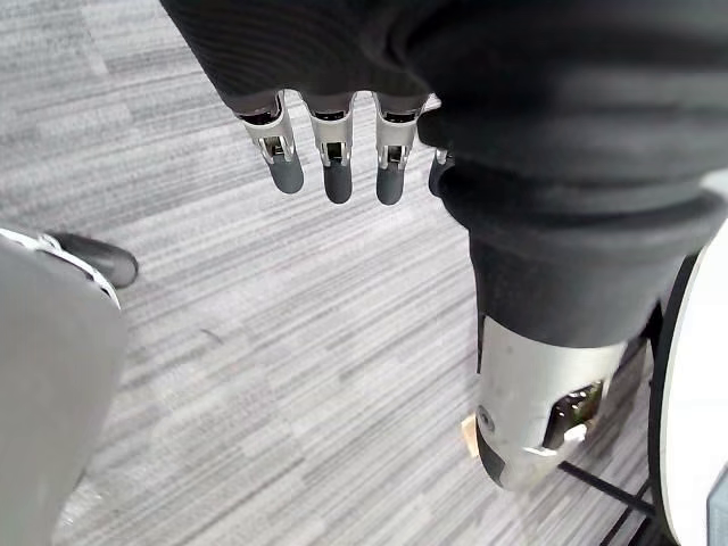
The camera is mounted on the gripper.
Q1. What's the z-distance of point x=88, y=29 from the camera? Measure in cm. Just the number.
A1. 42.1

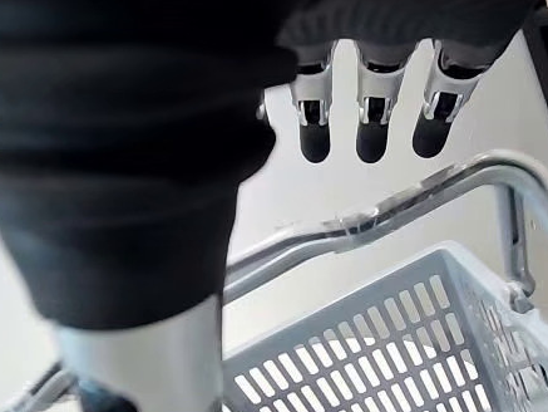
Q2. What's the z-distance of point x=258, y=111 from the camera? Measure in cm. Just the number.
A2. 6.4

